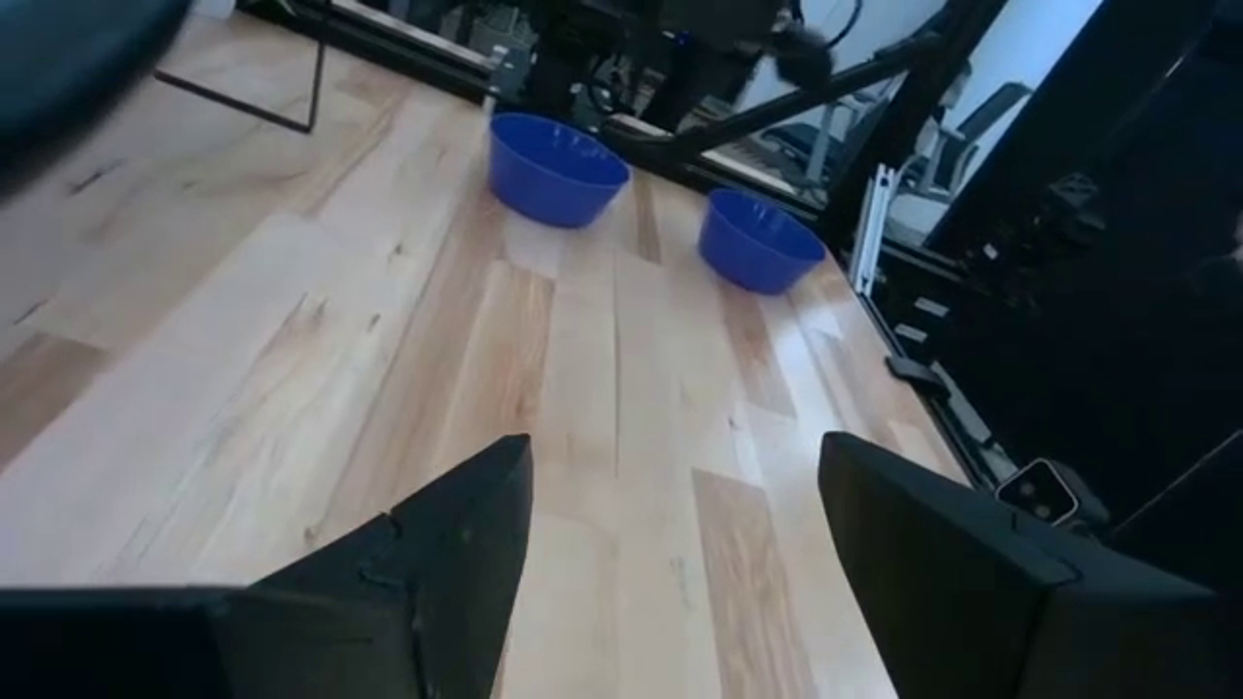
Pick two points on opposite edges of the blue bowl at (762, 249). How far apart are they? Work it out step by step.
Physical size: about 10.1 cm
Edges: (706, 219), (808, 271)
Apparent size = sqrt((808 - 706)^2 + (271 - 219)^2) = 114 px
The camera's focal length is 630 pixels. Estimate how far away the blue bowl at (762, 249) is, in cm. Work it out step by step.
Depth = focal length * physical size / apparent size = 630 * 10.1 / 114 = 55.8 cm
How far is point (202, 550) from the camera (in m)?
0.21
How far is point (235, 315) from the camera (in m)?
0.30
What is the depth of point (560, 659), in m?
0.23
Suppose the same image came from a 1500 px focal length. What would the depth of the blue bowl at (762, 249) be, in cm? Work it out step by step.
Depth = focal length * physical size / apparent size = 1500 * 10.1 / 114 = 132.9 cm
